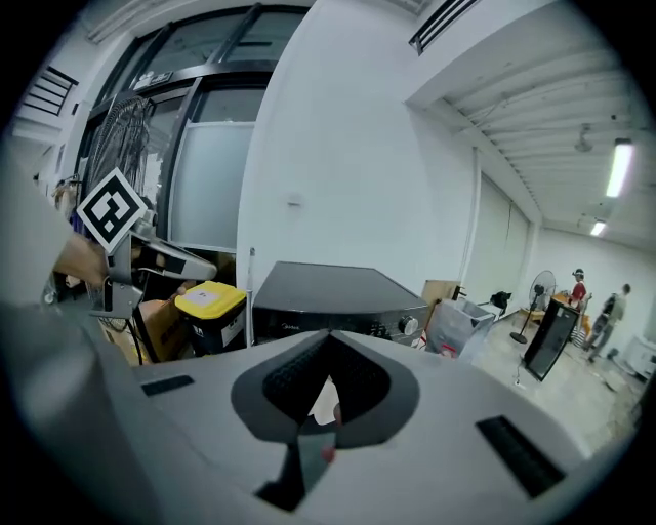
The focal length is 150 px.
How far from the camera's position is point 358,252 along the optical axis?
47.74 inches

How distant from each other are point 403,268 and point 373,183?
2.591 ft

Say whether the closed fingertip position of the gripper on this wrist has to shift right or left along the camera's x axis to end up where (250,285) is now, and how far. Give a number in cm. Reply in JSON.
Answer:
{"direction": "left", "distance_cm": 32.4}

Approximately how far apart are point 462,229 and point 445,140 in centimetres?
100.5

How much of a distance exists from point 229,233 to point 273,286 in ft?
3.574

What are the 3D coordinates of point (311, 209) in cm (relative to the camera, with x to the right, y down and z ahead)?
(-14.6, -32.4, 106.8)

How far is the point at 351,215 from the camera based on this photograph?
1.142 m

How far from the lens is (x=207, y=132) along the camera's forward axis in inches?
39.33

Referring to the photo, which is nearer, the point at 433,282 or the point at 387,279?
the point at 387,279

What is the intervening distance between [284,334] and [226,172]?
4.786ft

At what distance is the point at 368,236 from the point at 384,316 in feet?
2.778

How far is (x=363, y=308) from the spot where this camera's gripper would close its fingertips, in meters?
0.360

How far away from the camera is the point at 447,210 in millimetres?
1362

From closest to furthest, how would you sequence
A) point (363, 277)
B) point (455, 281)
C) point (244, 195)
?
point (363, 277) < point (244, 195) < point (455, 281)

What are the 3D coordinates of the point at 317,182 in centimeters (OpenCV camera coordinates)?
(-10.3, -52.2, 104.0)

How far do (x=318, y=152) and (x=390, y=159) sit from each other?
1.951 feet

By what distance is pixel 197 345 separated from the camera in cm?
77.6

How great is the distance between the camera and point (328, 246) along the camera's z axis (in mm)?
1149

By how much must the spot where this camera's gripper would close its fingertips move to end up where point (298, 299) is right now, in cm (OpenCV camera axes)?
(-8.9, 7.7, 33.3)

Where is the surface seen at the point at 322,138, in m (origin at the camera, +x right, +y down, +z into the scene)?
(-0.069, -0.854, 0.982)

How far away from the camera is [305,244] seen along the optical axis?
110.8 cm

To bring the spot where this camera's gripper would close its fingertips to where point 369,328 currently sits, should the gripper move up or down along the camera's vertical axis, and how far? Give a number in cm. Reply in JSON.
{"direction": "down", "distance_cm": 16.7}

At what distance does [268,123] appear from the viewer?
2.820 ft

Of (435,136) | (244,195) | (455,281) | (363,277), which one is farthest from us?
(455,281)

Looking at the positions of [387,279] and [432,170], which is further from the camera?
[432,170]

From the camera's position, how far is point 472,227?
1486mm

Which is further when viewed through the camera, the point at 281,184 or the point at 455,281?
the point at 455,281
